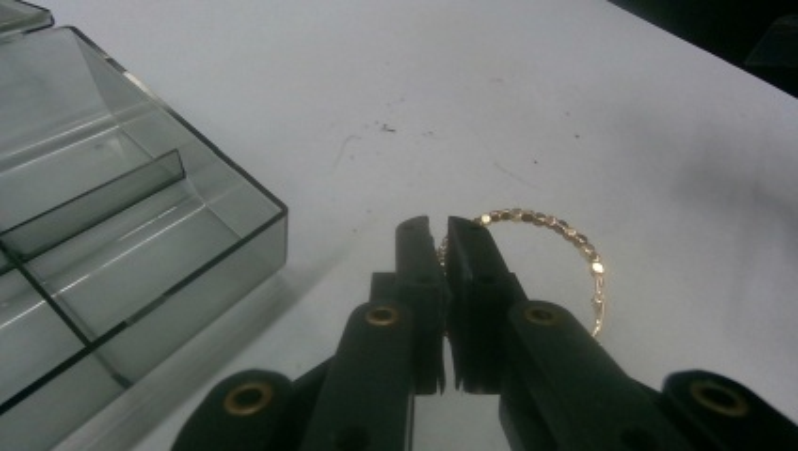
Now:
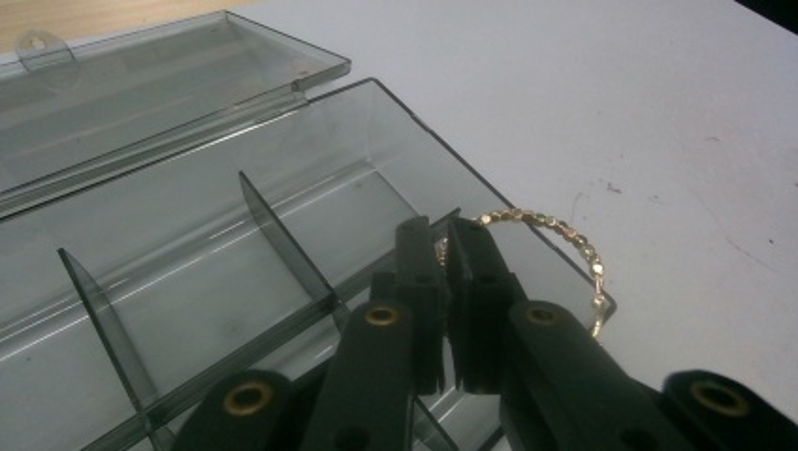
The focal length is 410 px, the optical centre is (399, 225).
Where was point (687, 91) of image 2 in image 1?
[480, 40]
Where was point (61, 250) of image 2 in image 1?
out of view
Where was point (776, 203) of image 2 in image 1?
[545, 131]
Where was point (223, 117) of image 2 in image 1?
out of view
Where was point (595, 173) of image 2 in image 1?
[371, 117]
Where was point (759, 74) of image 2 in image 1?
[550, 24]
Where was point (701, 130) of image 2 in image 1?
[486, 73]
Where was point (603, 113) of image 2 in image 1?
[390, 63]
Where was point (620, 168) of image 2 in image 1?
[398, 110]
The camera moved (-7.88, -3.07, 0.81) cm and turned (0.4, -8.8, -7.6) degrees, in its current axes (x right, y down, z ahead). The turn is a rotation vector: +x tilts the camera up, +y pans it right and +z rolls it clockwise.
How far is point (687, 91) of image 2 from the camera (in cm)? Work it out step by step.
Match in image 1: (480, 40)
Lens distortion: small
Without the rotation = (480, 40) rotated by (-0.4, 8.8, 7.6) degrees = (573, 52)
Parallax in x = 573 - 687 = -114 px
Pixels from centre = 573 - 399 = 174 px
Depth = (focal length · move right - pixels from centre · move ahead) / parallax = (410 · (-7.88) - 174 · 0.81) / (-114) = (-3230.8 - 140.94) / (-114) = -3371.74 / (-114) = 29.6 cm
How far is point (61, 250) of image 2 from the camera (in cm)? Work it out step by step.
Match in image 1: out of view, so can't triangulate
Depth by eye ≈ 12.5 cm
